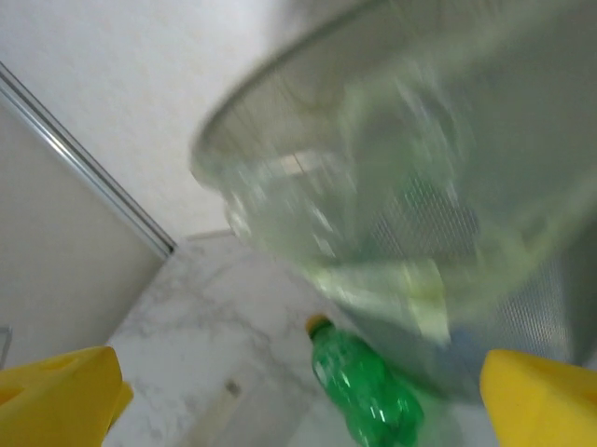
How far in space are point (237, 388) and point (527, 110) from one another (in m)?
0.355

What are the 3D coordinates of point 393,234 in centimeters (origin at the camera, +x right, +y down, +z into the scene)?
(4.3, 0.3, 16.5)

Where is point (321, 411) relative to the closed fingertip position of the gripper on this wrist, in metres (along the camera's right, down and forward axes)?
(0.023, 0.154, 0.281)

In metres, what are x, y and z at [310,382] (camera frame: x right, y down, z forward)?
(0.013, 0.173, 0.405)

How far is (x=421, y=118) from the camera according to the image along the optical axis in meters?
0.120

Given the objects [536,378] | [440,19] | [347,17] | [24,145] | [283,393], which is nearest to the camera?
[536,378]

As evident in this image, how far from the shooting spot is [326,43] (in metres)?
0.340

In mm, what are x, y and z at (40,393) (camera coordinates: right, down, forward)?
(-47, 31, 67)

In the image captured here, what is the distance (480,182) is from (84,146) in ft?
2.671

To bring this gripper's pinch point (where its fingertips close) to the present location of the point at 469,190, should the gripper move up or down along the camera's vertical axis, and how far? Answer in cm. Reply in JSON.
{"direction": "up", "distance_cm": 4.9}

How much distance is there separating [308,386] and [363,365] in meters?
0.105

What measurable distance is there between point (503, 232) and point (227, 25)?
423 mm

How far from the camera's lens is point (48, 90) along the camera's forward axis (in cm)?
66.2

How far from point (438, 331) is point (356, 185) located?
0.340 ft

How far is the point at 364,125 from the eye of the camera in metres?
0.127

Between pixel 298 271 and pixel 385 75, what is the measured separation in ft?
0.437

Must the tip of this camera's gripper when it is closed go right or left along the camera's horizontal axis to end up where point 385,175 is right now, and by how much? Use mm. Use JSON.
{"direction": "right", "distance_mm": 32}

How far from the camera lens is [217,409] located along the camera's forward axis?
0.368m

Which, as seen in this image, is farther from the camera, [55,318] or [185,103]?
[55,318]

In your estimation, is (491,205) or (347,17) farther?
(347,17)

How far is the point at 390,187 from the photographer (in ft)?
0.455

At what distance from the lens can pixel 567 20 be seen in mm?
115

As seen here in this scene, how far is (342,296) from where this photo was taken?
0.732 feet

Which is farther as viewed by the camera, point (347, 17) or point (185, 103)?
point (185, 103)

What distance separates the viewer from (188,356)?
1.785 feet

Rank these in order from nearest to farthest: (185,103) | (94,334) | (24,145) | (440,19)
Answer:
1. (440,19)
2. (185,103)
3. (24,145)
4. (94,334)

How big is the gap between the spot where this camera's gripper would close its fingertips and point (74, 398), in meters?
0.050
